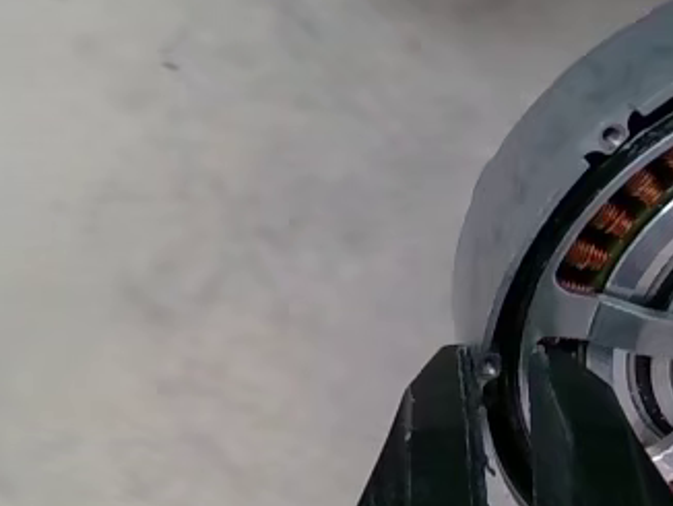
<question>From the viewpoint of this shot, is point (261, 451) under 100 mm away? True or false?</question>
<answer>false</answer>
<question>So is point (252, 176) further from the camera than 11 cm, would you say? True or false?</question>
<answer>true</answer>
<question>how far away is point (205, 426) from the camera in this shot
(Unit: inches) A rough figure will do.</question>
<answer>7 in</answer>
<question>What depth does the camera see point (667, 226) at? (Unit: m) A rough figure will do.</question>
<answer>0.09 m</answer>
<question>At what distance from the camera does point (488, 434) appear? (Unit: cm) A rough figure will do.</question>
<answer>10 cm</answer>
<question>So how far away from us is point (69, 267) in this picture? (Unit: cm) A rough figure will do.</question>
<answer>20 cm</answer>
